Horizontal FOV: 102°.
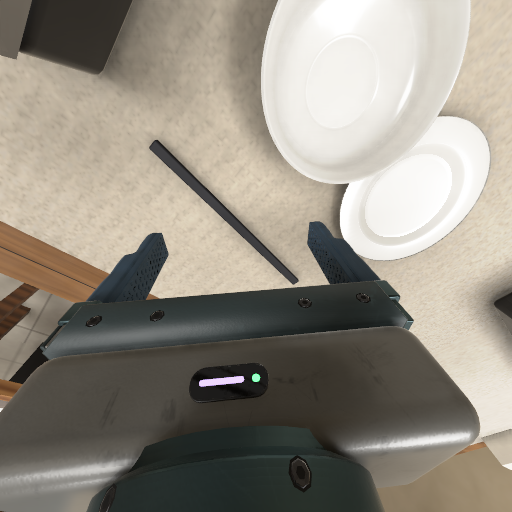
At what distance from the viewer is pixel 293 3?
148 millimetres

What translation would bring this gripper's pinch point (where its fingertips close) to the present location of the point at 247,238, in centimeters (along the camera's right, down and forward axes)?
(0.3, -1.0, 11.5)

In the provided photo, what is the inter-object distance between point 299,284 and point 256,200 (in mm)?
159

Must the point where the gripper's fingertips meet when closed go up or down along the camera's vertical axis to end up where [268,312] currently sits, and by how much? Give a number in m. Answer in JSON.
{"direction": "down", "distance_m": 0.033}

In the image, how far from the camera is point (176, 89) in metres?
0.19

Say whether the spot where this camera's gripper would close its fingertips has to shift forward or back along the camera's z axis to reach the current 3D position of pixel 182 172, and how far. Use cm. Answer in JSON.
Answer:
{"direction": "forward", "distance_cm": 6.4}

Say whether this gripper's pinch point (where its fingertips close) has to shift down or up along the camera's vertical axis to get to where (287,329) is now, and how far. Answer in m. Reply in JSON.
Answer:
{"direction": "down", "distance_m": 0.036}

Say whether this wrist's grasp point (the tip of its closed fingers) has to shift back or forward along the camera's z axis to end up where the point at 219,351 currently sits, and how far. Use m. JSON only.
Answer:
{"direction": "back", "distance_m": 0.105}

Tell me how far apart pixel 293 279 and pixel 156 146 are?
0.24 metres

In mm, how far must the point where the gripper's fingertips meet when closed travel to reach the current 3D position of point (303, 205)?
138

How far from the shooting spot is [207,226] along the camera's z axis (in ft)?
0.89

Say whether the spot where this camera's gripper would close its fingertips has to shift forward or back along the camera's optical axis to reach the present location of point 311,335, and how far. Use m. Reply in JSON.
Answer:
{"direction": "back", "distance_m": 0.101}

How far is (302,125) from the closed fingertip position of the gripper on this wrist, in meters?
0.14

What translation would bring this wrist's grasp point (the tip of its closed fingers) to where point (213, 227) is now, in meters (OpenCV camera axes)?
(-0.042, -0.024, 0.111)

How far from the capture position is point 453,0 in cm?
14.8

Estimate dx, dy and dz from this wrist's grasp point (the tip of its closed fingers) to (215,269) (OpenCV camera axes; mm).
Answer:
(-46, 34, 149)

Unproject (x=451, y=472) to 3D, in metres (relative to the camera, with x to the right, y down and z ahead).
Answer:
(2.324, 2.574, 2.469)

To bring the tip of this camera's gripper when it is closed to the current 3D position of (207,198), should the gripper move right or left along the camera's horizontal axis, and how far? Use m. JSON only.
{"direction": "left", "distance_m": 0.043}

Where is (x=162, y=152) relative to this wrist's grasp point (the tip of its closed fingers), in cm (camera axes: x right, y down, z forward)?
(-8.2, -9.3, 5.2)
